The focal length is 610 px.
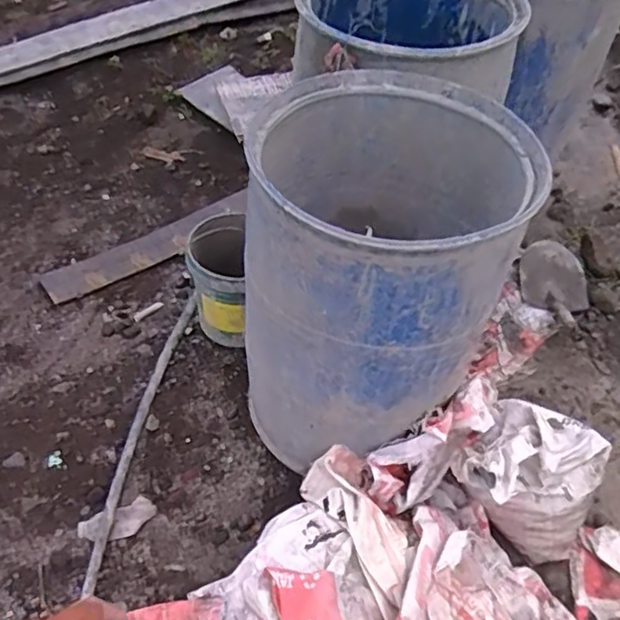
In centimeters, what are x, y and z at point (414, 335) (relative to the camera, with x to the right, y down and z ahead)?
(18.2, 4.5, 106.3)

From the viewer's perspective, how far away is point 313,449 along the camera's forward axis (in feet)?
4.50

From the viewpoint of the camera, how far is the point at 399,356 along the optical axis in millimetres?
1100

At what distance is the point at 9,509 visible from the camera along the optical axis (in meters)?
1.38

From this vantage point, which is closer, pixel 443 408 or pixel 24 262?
pixel 443 408

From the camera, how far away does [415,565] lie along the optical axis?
119.5cm

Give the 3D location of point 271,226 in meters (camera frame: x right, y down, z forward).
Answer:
(-0.064, -0.140, 1.022)

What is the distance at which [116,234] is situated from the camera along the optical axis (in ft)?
6.49

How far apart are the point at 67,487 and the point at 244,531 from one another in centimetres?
43.0

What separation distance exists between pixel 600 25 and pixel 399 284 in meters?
0.99

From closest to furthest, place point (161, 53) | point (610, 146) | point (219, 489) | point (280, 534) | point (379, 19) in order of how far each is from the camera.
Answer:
point (280, 534) → point (219, 489) → point (379, 19) → point (610, 146) → point (161, 53)

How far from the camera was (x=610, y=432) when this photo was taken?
1.54 meters

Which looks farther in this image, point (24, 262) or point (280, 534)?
point (24, 262)

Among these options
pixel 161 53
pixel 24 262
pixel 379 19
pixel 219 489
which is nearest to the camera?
pixel 219 489

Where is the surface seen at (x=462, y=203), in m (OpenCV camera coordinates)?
(0.328, -0.230, 1.322)

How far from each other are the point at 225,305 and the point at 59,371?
0.50 meters

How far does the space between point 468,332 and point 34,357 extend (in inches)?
47.19

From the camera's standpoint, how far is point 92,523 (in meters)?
1.37

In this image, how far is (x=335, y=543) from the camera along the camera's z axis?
1.24 m

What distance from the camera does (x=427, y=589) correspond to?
120.4cm

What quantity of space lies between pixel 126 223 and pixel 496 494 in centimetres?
145.9

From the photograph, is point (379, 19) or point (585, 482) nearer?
point (585, 482)

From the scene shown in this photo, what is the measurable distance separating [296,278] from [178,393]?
70.3 centimetres
